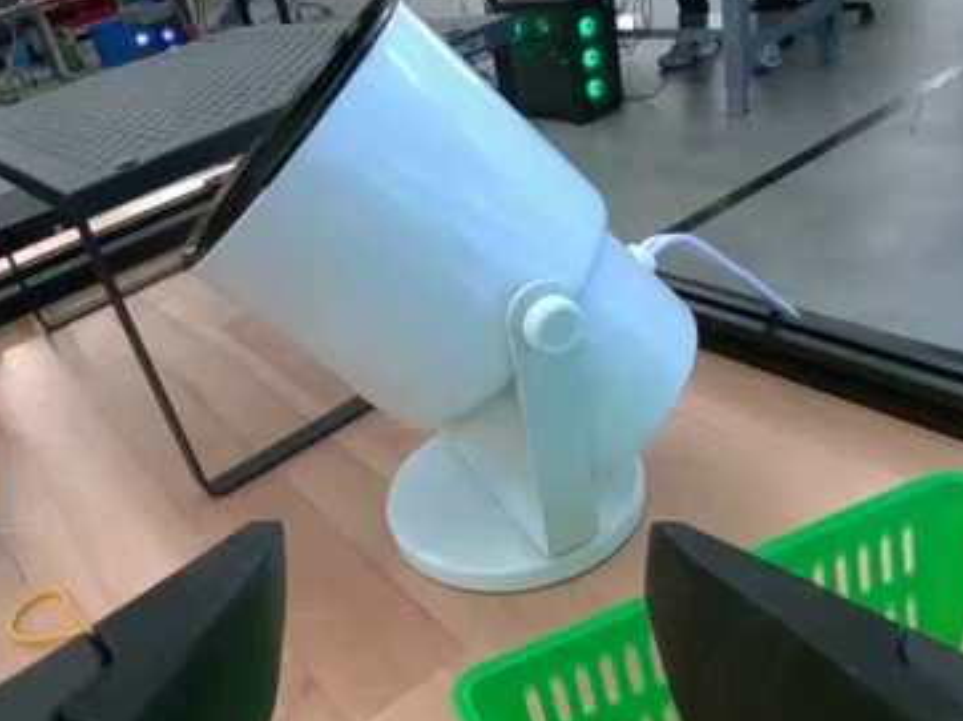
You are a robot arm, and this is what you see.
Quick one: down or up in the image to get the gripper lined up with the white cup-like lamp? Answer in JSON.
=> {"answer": "up"}
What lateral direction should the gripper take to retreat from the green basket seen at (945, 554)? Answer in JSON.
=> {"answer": "left"}
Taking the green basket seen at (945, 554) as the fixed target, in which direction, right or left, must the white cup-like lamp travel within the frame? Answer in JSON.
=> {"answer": "right"}
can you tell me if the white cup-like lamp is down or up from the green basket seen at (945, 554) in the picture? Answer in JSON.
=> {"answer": "up"}
